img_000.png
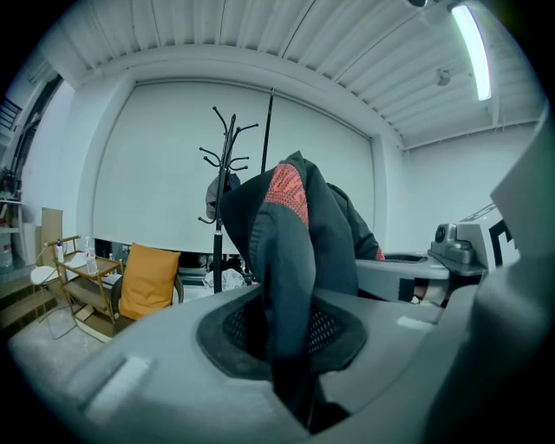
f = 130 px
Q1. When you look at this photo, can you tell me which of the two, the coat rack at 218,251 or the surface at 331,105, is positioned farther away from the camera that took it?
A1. Checking the coat rack at 218,251 against the surface at 331,105, the farther from the camera turns out to be the surface at 331,105.

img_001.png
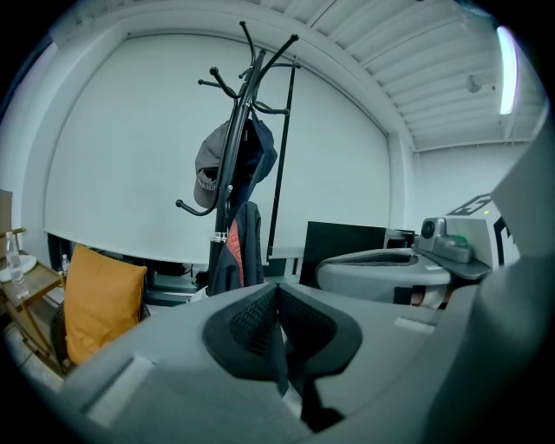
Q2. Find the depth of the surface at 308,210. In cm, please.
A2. The distance between the lens and the surface at 308,210 is 88.6 cm.

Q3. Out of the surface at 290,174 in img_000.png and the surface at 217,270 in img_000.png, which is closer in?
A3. Of the surface at 290,174 in img_000.png and the surface at 217,270 in img_000.png, the one in front from the camera's view is the surface at 290,174 in img_000.png.

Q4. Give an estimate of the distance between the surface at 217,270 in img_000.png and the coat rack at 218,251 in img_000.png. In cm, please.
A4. Straight-line distance, the surface at 217,270 in img_000.png to the coat rack at 218,251 in img_000.png: 11.4 cm.

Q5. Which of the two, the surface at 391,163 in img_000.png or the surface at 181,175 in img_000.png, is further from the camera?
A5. Between the surface at 391,163 in img_000.png and the surface at 181,175 in img_000.png, the one lying at greater depth is the surface at 391,163 in img_000.png.

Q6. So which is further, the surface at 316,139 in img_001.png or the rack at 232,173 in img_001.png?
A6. Of the surface at 316,139 in img_001.png and the rack at 232,173 in img_001.png, the one farther from the camera is the surface at 316,139 in img_001.png.

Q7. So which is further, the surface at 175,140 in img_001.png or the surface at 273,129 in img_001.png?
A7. Depth comparison of the surface at 175,140 in img_001.png and the surface at 273,129 in img_001.png: the farther is the surface at 273,129 in img_001.png.

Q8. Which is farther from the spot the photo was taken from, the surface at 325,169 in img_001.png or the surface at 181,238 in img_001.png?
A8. Ranking the surface at 325,169 in img_001.png and the surface at 181,238 in img_001.png by depth, the farther comes out as the surface at 325,169 in img_001.png.

